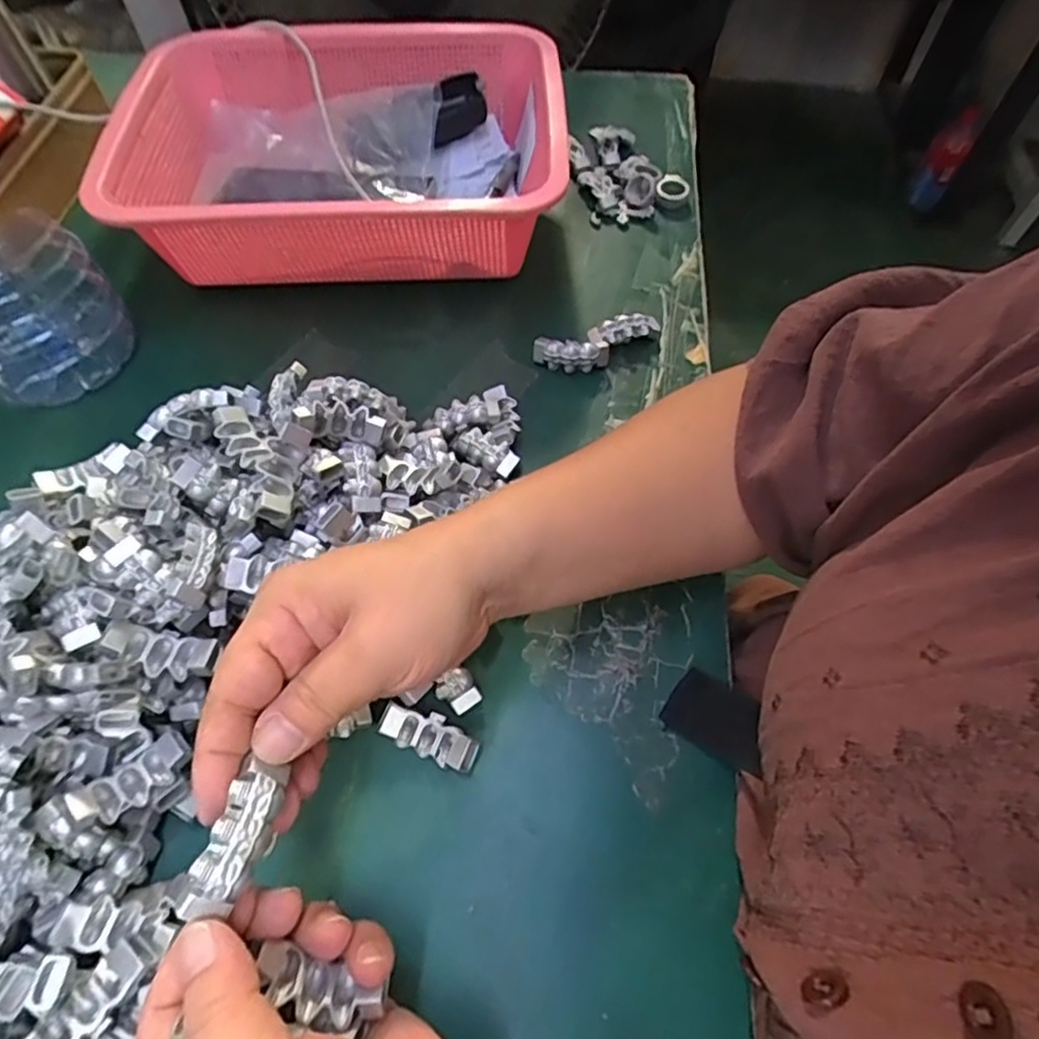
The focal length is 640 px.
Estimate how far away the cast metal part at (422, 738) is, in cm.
30.6
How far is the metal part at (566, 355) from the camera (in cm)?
42.2
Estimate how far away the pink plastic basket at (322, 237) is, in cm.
46.8
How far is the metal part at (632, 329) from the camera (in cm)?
43.5
